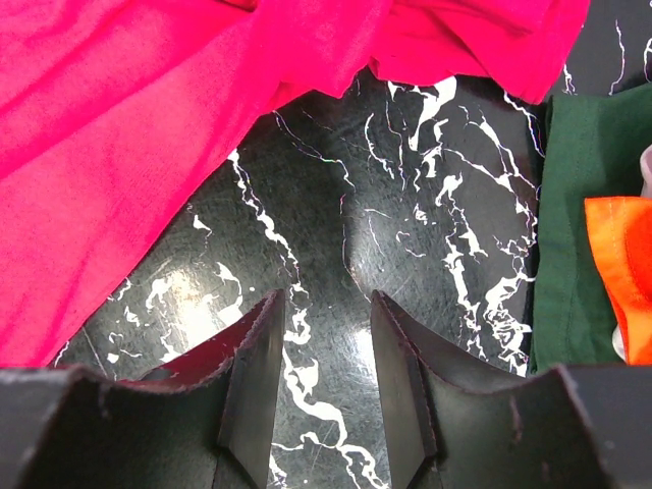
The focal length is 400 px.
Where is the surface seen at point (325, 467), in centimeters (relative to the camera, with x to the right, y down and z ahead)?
(-0.3, 14.9, 27.1)

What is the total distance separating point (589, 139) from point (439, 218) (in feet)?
0.313

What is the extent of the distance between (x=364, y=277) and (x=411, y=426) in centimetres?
17.4

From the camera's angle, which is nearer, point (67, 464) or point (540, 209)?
point (67, 464)

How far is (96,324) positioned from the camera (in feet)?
0.806

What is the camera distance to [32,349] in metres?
0.239

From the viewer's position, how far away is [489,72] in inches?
8.72

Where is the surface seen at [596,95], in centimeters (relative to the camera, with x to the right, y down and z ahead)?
(16.4, -9.4, 24.2)

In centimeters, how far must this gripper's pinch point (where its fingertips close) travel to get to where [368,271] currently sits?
10.5

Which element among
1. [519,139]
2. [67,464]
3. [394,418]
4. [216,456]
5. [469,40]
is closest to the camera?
[67,464]

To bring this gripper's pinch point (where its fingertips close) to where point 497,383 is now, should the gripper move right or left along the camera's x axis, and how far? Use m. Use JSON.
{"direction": "right", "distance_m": 0.031}

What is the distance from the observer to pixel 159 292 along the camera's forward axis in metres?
0.245

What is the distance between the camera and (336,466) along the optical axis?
0.271 metres

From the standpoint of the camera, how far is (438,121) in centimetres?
23.9

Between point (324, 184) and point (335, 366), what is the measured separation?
117 millimetres

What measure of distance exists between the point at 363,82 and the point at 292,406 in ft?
0.685

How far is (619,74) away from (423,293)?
18.0 centimetres

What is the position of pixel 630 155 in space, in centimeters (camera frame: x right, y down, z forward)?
(17.4, -5.4, 22.8)

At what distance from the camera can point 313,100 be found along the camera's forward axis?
0.233 meters

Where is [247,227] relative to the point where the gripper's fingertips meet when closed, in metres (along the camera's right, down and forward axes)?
(-0.049, -0.032, 0.093)

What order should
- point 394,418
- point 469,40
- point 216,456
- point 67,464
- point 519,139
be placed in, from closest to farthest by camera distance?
point 67,464 < point 216,456 < point 394,418 < point 469,40 < point 519,139

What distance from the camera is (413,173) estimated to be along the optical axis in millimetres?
243

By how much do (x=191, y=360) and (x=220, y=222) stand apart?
0.165 m

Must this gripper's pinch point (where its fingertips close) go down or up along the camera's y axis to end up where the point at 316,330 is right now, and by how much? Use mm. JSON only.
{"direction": "down", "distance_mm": 33}

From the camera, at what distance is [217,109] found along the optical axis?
205 millimetres

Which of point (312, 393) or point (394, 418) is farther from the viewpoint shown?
point (312, 393)

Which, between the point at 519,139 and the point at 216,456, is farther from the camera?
the point at 519,139
